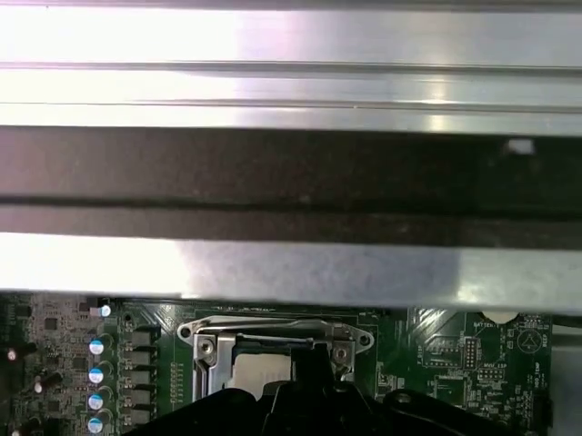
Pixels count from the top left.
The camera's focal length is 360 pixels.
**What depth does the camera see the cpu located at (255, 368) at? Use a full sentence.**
The camera sees the cpu located at (255, 368) at a depth of 7.1 inches.

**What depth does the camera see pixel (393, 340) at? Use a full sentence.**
The camera sees pixel (393, 340) at a depth of 7.3 inches.

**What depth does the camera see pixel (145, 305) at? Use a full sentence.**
The camera sees pixel (145, 305) at a depth of 7.5 inches.

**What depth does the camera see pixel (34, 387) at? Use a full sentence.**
The camera sees pixel (34, 387) at a depth of 7.6 inches.

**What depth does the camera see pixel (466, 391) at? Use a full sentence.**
The camera sees pixel (466, 391) at a depth of 7.3 inches.

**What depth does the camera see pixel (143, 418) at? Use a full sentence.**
The camera sees pixel (143, 418) at a depth of 7.3 inches.

